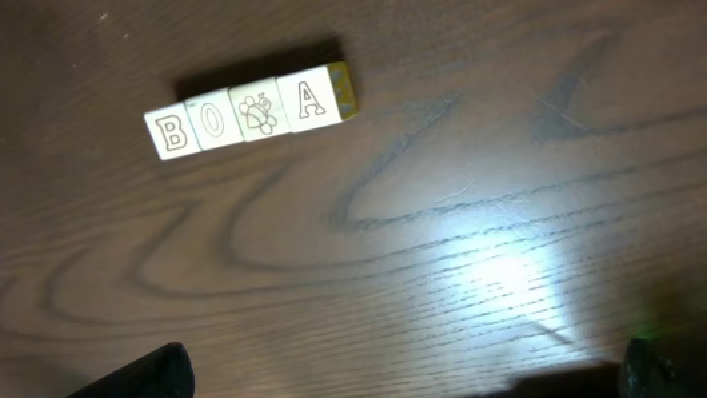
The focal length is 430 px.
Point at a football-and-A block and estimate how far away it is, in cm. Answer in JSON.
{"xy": [299, 102], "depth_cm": 22.7}
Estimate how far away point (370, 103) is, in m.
0.247
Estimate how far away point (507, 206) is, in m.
0.250
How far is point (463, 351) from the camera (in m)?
0.294
